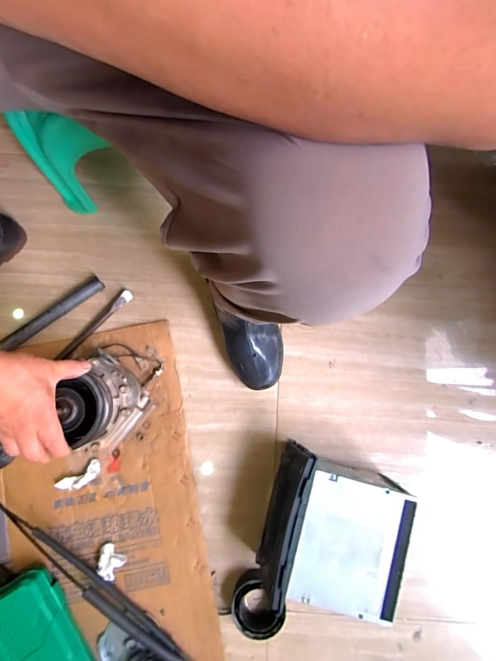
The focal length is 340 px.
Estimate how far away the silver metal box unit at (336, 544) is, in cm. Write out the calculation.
Endpoints: (312, 452), (277, 612)
True size ≈ 24.9 cm
Size in the image = sqrt((312 - 277)^2 + (612 - 452)^2) = 164 px
Depth = focal length * true size / size in the image = 340 * 24.9 / 164 = 51.6 cm
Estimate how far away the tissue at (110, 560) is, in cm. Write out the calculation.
Endpoints: (114, 545), (97, 572)
True size ≈ 5.3 cm
Size in the image = sqrt((114 - 97)^2 + (572 - 545)^2) = 32 px
Depth = focal length * true size / size in the image = 340 * 5.3 / 32 = 56.3 cm
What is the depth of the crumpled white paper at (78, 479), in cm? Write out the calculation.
Endpoints: (55, 488), (99, 460)
True size ≈ 8.8 cm
Size in the image = sqrt((99 - 55)^2 + (488 - 460)^2) = 52 px
Depth = focal length * true size / size in the image = 340 * 8.8 / 52 = 57.5 cm
